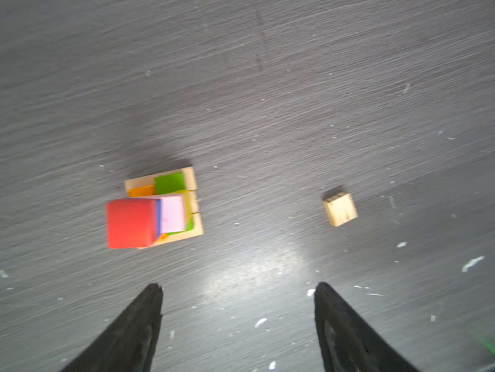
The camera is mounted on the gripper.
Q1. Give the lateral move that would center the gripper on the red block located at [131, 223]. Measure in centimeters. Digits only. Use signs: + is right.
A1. -7.0

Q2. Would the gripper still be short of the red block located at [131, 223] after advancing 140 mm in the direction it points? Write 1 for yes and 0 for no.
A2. 0

